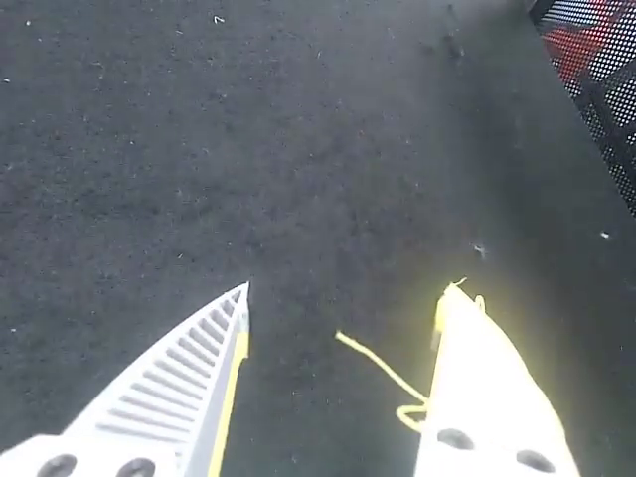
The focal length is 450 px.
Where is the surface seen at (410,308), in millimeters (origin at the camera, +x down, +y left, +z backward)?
(44, -60, -260)

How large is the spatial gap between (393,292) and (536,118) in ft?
0.740

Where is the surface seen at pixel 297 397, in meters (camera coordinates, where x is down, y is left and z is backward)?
(0.080, 0.004, -0.217)

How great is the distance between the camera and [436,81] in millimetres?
345

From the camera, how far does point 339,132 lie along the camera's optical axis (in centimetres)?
28.8

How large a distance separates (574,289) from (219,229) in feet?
0.822

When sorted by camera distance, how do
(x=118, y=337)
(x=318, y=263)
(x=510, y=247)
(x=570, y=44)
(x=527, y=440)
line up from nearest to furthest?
(x=527, y=440)
(x=118, y=337)
(x=318, y=263)
(x=510, y=247)
(x=570, y=44)

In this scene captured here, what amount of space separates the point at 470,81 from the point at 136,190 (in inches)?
10.79

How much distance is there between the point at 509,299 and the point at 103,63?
0.908 feet

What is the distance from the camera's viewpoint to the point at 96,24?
24.8cm

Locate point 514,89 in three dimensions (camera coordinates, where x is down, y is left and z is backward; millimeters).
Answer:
(-119, -174, -381)

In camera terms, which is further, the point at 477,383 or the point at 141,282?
the point at 141,282

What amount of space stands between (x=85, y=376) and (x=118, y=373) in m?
0.012

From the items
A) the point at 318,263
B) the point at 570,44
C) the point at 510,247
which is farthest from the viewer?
the point at 570,44

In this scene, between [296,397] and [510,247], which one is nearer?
[296,397]

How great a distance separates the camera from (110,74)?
0.240 meters

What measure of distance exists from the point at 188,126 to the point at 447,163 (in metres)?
0.177

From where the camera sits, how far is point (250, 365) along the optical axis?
0.214 meters

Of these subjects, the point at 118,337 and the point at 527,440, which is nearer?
the point at 527,440

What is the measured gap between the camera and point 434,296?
0.269 m

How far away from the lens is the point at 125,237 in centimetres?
21.2

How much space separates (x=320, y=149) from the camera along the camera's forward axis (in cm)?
27.7

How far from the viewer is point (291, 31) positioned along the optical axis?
0.305 meters
